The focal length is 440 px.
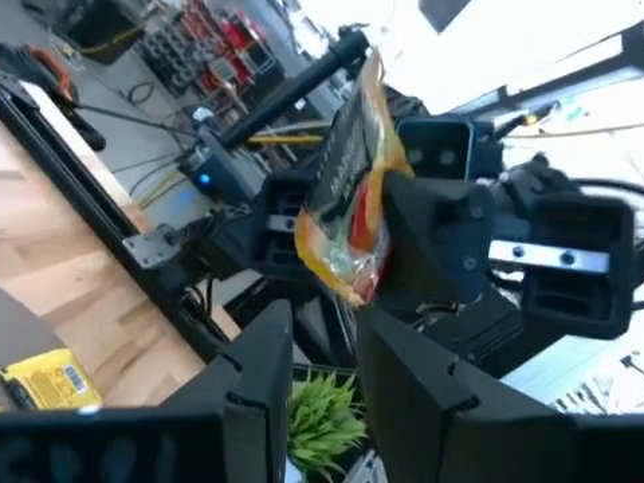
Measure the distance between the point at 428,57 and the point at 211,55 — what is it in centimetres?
249.6

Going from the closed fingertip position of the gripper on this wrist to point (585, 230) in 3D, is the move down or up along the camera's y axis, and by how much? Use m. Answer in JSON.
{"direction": "up", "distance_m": 0.025}

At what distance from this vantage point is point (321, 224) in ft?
0.45

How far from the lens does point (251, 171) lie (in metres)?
1.04

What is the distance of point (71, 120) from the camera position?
147.9 centimetres

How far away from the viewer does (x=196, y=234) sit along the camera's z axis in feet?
1.88

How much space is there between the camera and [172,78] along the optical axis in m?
5.07

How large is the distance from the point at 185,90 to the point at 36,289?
5.22 meters

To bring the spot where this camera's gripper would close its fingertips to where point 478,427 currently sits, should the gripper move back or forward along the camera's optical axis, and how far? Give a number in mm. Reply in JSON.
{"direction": "back", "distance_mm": 55}

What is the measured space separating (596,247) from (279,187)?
0.17 metres

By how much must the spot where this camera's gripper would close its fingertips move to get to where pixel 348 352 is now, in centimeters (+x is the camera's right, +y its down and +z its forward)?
(5.1, 21.5, 81.7)

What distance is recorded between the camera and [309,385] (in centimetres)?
50.7

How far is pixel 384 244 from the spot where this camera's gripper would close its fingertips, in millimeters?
67

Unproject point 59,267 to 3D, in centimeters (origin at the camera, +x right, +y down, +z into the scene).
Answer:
(-29.0, 2.9, 45.7)

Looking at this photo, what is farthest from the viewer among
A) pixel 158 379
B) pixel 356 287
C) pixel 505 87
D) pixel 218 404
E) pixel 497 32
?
pixel 497 32

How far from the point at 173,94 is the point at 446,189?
552.8 cm

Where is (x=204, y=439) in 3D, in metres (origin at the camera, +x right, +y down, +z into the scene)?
(-0.010, 0.016, 0.035)

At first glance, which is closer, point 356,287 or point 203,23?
point 356,287

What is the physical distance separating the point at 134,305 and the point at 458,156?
0.44m

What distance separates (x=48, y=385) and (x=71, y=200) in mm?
303

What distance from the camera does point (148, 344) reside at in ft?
1.67

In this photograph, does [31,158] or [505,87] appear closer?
[31,158]

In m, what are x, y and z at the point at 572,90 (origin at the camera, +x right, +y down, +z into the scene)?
(1.278, -0.774, 2.317)

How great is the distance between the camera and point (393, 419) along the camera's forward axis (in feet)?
0.27

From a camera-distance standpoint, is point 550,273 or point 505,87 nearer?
point 550,273

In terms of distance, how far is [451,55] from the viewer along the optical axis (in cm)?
386.7

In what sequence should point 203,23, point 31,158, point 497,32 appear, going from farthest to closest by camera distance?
point 203,23 → point 497,32 → point 31,158
